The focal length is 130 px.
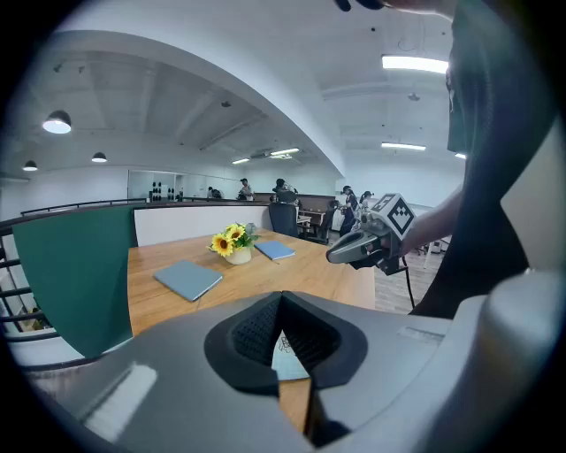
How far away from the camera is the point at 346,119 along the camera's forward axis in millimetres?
2830

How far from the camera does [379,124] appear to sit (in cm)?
261.7

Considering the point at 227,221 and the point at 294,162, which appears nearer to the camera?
the point at 227,221

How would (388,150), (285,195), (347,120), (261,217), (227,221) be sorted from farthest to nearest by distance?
(388,150) → (347,120) → (285,195) → (261,217) → (227,221)

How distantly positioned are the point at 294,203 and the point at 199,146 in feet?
17.733

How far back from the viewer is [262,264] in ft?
1.863

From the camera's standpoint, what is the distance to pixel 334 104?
237.6 cm

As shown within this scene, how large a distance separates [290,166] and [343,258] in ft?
18.577

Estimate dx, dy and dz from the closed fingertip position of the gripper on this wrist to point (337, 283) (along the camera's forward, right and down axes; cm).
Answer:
(35.9, 20.1, 17.6)

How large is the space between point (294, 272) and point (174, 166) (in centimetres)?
593.7

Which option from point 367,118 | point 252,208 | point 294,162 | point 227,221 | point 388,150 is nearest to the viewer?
point 227,221

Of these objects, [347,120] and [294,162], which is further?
[294,162]

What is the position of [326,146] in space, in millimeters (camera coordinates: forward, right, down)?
(2851, 1047, -1872)

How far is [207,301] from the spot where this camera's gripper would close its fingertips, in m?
0.344

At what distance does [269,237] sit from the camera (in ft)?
3.232

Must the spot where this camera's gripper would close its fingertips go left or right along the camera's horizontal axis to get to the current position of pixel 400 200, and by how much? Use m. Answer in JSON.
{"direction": "right", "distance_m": 0.215}

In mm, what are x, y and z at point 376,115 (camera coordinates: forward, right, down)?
(2346, 2314, -2710)

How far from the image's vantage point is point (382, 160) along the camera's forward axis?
381.6 cm

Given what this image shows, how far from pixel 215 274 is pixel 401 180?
5602 millimetres

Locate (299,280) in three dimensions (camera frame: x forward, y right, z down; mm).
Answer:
(475, 61, 213)

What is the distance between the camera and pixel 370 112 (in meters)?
2.332

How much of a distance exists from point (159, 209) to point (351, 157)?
5.440 meters

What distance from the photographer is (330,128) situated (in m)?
2.876

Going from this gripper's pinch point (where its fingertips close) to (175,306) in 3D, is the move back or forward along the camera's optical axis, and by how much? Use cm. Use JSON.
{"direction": "forward", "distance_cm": 15.5}

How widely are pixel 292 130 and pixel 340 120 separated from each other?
2.113 meters

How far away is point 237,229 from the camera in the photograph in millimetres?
534

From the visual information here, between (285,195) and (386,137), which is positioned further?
(386,137)
